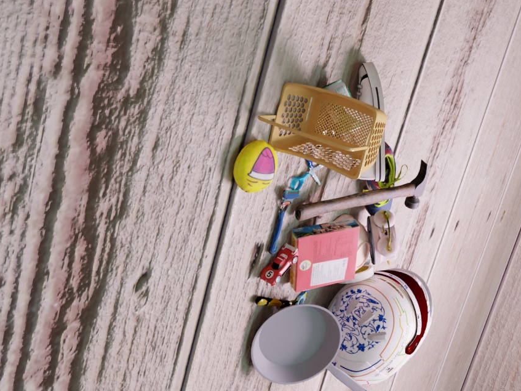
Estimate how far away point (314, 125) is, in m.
0.900
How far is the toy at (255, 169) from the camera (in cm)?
96.8
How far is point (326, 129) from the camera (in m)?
1.098
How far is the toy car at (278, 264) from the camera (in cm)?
113.7
